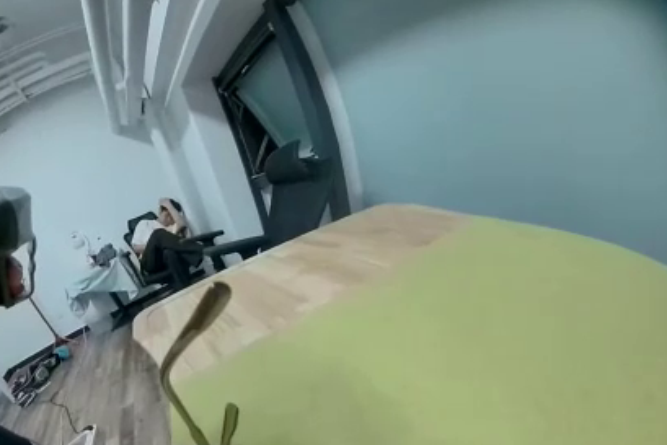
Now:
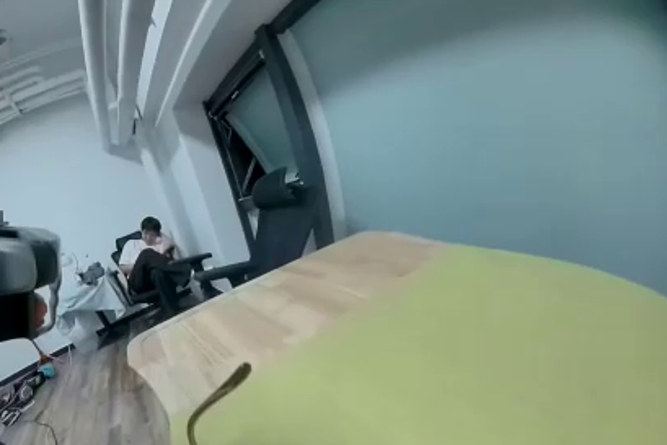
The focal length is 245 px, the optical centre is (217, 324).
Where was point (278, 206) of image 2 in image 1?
[291, 180]
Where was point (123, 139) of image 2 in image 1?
[132, 120]
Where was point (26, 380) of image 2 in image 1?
[42, 362]
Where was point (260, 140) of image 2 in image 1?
[272, 116]
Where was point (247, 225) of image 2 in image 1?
[260, 202]
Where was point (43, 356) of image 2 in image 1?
[58, 338]
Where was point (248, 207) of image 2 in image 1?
[262, 184]
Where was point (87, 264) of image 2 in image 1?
[99, 247]
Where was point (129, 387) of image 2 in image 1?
[142, 367]
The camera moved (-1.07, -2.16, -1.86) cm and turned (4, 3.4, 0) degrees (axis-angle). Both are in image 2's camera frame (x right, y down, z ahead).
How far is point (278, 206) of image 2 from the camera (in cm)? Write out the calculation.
Same point in image 1: (291, 180)
Lens distortion: too large to triangulate
Depth ≈ 114.4 cm
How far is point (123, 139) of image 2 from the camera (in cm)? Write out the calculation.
Same point in image 1: (132, 120)
Lens distortion: too large to triangulate
Depth ≈ 212.2 cm
